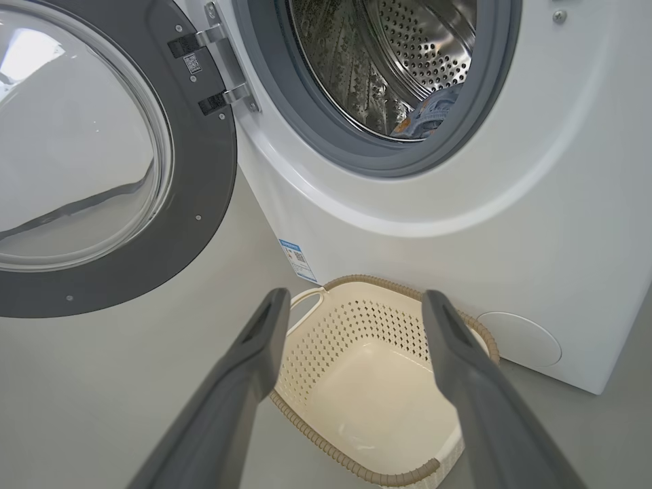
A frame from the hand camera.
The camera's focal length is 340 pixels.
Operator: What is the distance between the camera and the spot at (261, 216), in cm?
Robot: 106.3 cm.
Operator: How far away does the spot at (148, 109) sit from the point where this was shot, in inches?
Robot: 16.3 in.
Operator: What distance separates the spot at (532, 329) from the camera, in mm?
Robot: 379 mm.
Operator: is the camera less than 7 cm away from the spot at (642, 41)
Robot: No.
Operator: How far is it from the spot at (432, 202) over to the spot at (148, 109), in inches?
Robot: 14.2 in.
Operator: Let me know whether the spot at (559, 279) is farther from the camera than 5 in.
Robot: Yes.
